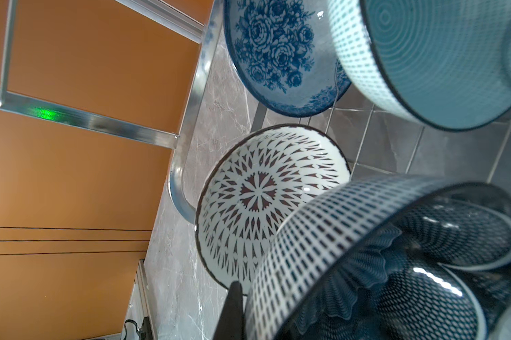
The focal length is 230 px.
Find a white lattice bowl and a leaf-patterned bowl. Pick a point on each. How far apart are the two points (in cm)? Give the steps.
White lattice bowl: pixel (287, 163), depth ≈ 17.6 cm
Leaf-patterned bowl: pixel (278, 38), depth ≈ 17.9 cm
Difference in the image plane ≈ 9.2 cm
Depth difference = 17.9 - 17.6 = 0.3 cm
Total distance = sqrt(difference in the image plane^2 + depth difference^2) = sqrt(9.2^2 + 0.3^2) = 9.2 cm
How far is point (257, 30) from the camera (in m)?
0.169
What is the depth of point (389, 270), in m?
0.118
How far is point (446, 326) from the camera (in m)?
0.103
